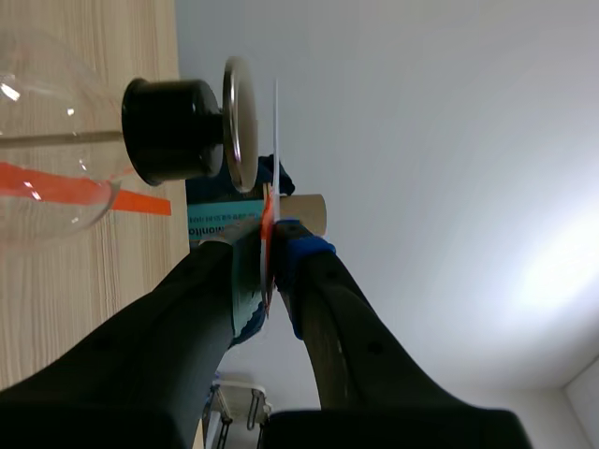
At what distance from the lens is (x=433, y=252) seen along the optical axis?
1.323 meters

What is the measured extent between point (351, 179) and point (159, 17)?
2.417 feet

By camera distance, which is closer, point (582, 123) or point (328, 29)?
point (328, 29)

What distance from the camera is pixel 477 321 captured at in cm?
164.8

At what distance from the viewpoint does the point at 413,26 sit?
0.839 metres

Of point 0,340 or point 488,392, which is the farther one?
point 488,392

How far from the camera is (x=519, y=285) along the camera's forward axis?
1463 millimetres

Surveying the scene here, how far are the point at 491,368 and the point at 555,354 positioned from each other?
12.45 inches

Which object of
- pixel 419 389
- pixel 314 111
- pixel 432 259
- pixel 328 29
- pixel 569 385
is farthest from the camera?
pixel 569 385

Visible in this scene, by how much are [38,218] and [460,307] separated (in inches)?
63.72

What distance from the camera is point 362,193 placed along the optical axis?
114.4 cm

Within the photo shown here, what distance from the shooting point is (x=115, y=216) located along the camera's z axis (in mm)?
331

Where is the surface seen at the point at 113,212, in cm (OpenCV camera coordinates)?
(-17.3, -0.9, 32.8)

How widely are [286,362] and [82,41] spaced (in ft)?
5.936

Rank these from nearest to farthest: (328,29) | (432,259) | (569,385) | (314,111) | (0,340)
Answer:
(0,340) < (328,29) < (314,111) < (432,259) < (569,385)

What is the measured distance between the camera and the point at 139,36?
398 mm

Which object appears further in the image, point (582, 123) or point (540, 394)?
point (540, 394)

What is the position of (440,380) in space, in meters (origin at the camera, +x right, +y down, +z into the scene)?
(0.779, 0.912, 2.094)

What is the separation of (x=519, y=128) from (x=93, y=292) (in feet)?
3.565

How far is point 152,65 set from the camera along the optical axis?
428mm

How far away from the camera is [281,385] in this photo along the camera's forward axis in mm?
2057

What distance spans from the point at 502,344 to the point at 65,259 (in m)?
2.002

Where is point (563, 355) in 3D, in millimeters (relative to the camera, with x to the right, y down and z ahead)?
(1334, 690, 1861)
